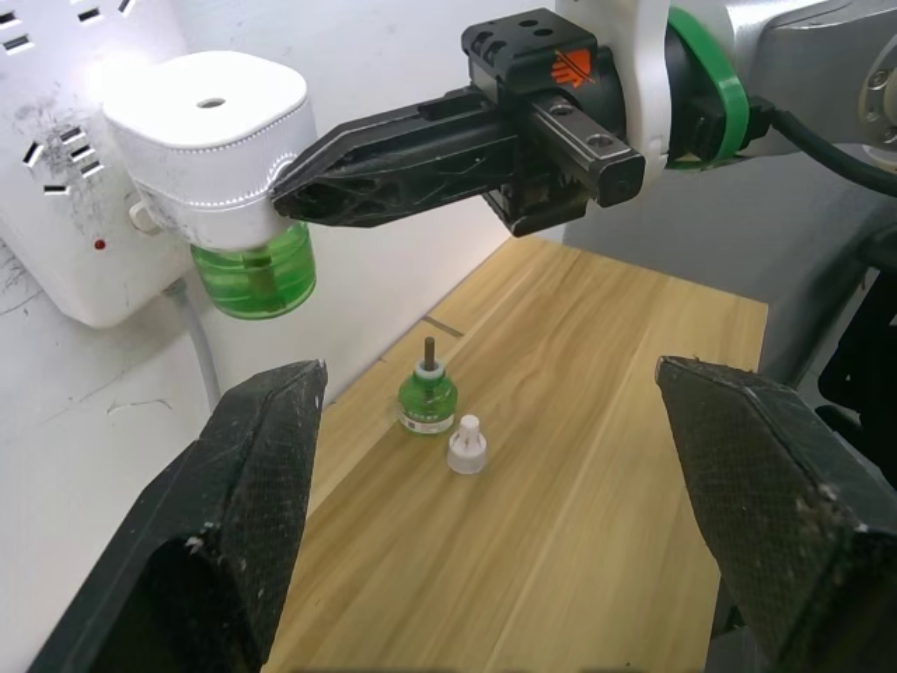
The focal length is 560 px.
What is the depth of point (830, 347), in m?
1.026
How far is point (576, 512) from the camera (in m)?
0.363
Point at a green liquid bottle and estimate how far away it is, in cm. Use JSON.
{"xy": [254, 274], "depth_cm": 19.3}
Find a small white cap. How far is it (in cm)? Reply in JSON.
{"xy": [466, 446], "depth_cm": 37.9}
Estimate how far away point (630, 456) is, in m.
0.404
